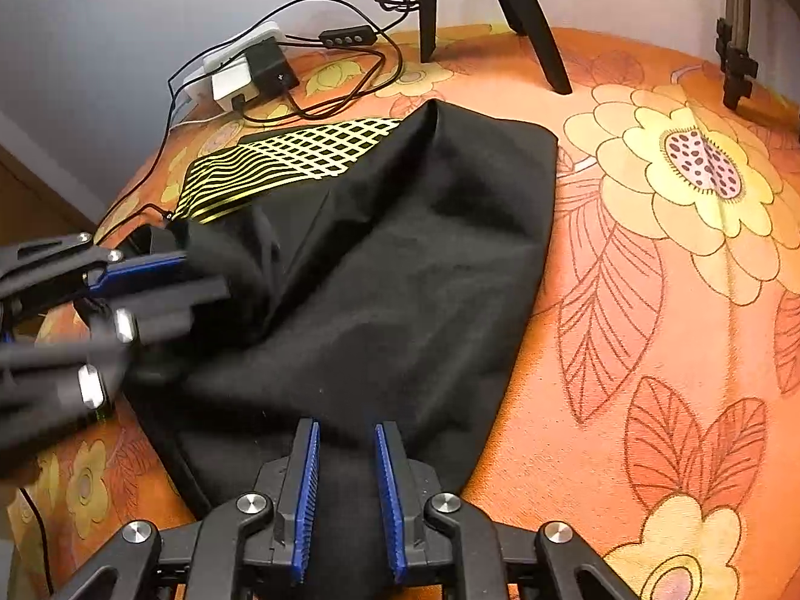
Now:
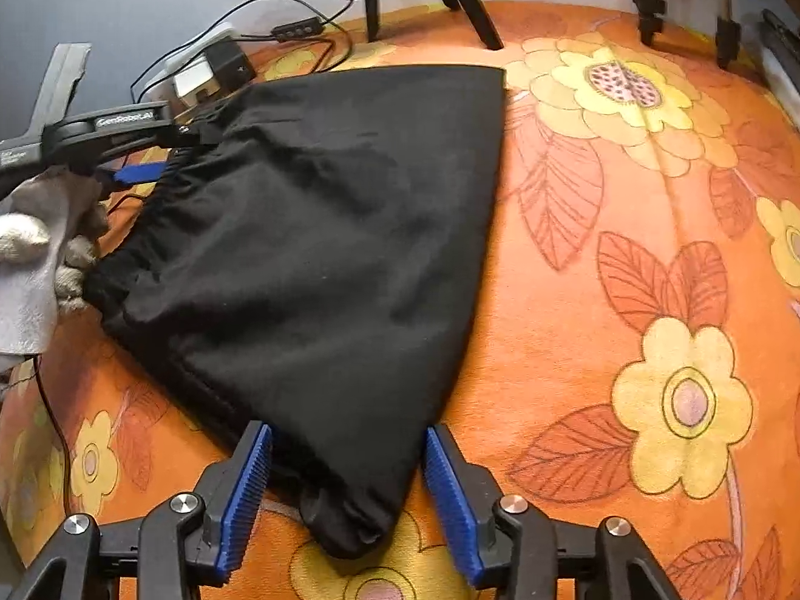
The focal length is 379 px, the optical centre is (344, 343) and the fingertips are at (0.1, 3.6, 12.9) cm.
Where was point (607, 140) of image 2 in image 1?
[677, 244]
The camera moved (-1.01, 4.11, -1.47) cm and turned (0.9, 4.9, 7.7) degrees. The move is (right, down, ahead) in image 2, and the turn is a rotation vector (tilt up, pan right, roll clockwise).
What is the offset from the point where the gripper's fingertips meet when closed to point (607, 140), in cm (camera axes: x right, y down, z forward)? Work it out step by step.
Match in image 1: (677, 244)
Lens distortion: too large to triangulate
Depth: about 12.3 cm
Right of the camera: about 12.1 cm
Down from the camera: about -9.3 cm
Offset = (right, down, depth) - fingertips = (12.1, -9.3, 12.3) - (0.1, 3.6, 12.9) = (12.0, -12.9, -0.6) cm
Is that point where the fingertips would close? no
